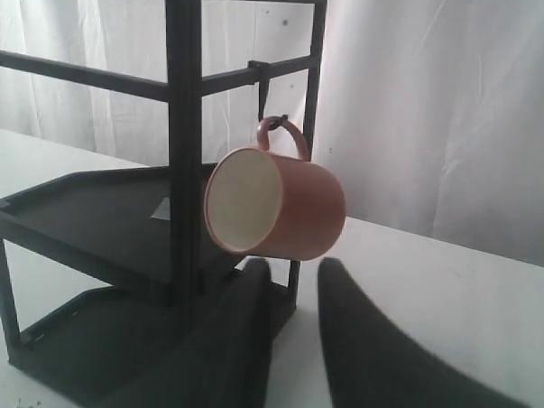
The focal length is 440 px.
To slide the black rack at pixel 186,154 to the horizontal centre of the photo, which way should it move, left or right?

right

Is there more horizontal room between the black rack at pixel 186,154 and the right edge of the photo than between it and the left edge?

yes

